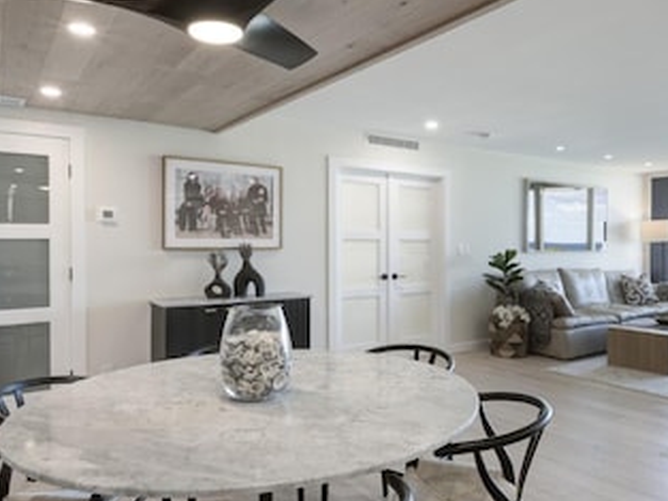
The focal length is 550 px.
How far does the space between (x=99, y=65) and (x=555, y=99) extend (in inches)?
125

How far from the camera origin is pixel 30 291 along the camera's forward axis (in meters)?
4.11

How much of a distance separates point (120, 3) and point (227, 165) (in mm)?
3076

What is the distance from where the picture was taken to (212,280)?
4.72 metres

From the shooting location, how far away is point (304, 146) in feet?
17.1

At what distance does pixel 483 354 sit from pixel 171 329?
3.59 meters

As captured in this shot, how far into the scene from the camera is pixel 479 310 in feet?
21.2

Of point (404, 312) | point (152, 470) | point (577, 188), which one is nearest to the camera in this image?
point (152, 470)

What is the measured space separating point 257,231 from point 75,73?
204 centimetres

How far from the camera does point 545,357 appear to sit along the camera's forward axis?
5906 millimetres

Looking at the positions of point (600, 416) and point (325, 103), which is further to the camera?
point (325, 103)

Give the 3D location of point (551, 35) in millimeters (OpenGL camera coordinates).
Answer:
(1189, 1168, -2901)

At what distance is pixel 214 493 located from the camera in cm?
115

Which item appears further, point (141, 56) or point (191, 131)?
point (191, 131)

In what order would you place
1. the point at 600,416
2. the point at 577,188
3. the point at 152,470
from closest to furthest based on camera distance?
the point at 152,470 < the point at 600,416 < the point at 577,188

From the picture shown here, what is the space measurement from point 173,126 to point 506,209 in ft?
13.4

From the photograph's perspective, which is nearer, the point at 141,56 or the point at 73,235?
the point at 141,56

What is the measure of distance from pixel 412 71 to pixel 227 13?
7.14 feet

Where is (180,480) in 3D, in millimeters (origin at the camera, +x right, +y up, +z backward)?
(-314, -483, -1198)

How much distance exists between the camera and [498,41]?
304cm

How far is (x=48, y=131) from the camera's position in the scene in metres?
4.11

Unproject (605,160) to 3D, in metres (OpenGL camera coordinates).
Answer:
(3.70, 1.22, -7.20)

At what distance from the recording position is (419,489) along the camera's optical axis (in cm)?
179
